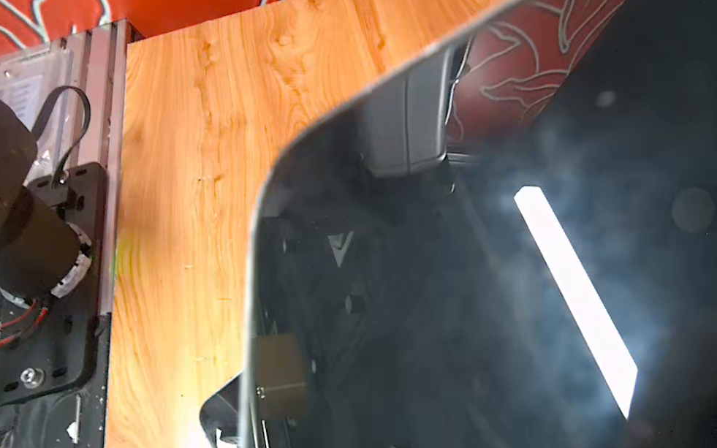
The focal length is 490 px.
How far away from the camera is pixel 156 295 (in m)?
0.37

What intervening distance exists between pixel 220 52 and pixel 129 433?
0.36 m

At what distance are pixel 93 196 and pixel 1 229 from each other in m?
0.11

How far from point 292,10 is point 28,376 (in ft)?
1.32

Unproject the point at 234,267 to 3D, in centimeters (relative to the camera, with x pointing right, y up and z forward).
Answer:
(-9.3, -3.3, 37.7)

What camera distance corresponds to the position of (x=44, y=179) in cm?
45.3

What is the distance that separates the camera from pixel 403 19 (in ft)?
1.67

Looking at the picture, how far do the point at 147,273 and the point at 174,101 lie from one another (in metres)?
0.18

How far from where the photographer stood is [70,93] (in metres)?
0.53

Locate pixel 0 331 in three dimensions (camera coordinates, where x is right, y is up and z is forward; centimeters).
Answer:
(-26.4, -7.6, 37.1)

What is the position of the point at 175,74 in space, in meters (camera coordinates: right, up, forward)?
(-0.182, 0.137, 0.521)

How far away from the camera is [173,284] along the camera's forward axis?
1.238ft

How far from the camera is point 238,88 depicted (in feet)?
1.62

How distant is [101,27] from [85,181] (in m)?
0.23

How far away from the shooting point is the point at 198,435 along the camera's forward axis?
30.8cm

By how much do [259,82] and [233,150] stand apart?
0.08 metres

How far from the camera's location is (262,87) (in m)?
0.49

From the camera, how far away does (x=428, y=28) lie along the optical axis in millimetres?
493
